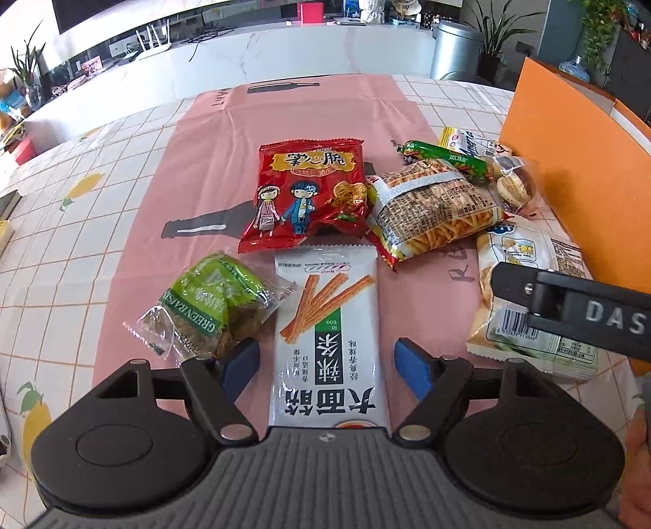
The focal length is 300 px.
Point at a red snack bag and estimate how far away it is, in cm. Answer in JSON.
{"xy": [310, 182], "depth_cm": 20.1}
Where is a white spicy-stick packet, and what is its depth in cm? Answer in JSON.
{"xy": [328, 381], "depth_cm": 14.3}
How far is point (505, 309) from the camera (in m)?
0.146
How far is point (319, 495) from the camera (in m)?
0.044
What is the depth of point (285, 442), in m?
0.058
